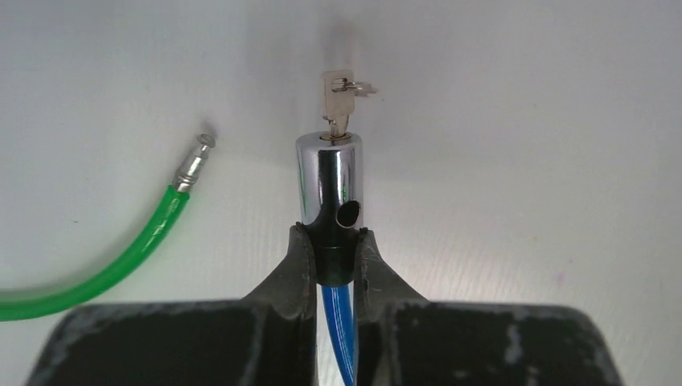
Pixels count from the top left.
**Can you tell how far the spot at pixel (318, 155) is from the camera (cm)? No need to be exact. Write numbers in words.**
Twelve centimetres.

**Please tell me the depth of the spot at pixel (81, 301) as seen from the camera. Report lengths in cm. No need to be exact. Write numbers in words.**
Twenty-one centimetres.

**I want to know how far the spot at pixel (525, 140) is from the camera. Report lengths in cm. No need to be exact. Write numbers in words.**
Sixteen centimetres.

